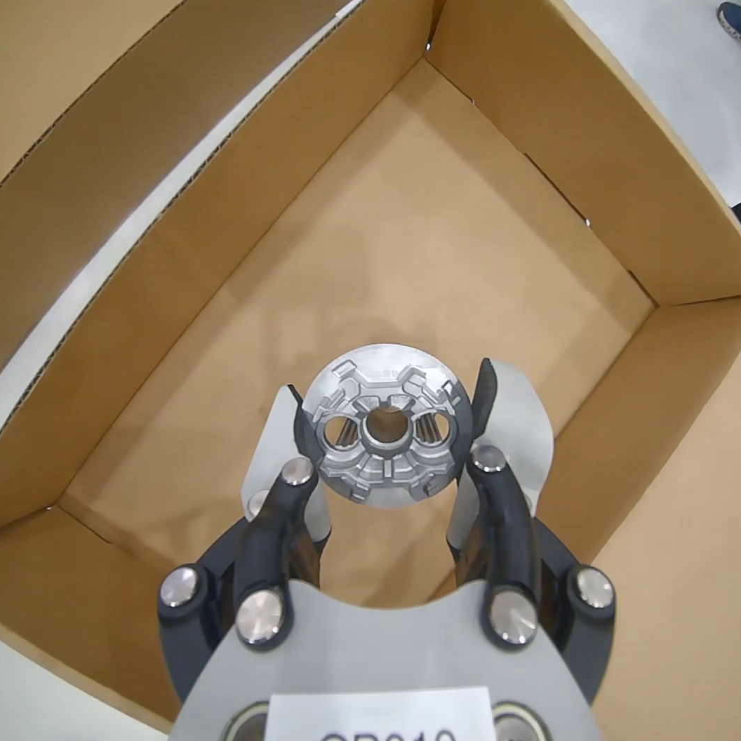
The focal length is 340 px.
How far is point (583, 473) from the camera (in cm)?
19.4
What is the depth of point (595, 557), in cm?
15.1
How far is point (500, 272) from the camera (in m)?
0.204
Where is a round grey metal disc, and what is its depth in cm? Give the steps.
Position in the image: (385, 442)
Endpoints: (370, 345), (411, 501)
Size in the image = √((411 - 370)² + (501 - 345)²) = 161 px
True size ≈ 5.4 cm
Depth = focal length · true size / size in the image = 340 · 5.4 / 161 = 11.4 cm
